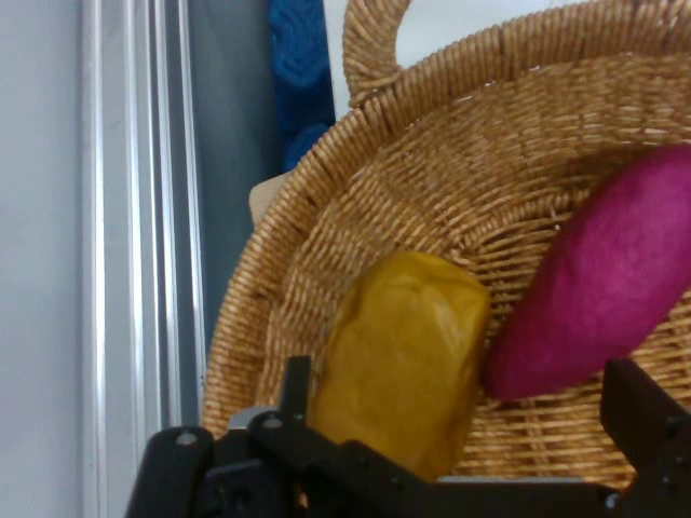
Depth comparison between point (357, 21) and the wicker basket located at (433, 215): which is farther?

The wicker basket located at (433, 215)

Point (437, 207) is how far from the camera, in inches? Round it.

Approximately 11 in

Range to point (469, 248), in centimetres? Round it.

Approximately 28 cm

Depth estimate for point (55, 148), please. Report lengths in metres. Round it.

Approximately 0.43 m

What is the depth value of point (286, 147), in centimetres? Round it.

Approximately 62 cm

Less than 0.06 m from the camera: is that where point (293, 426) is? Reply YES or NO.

NO

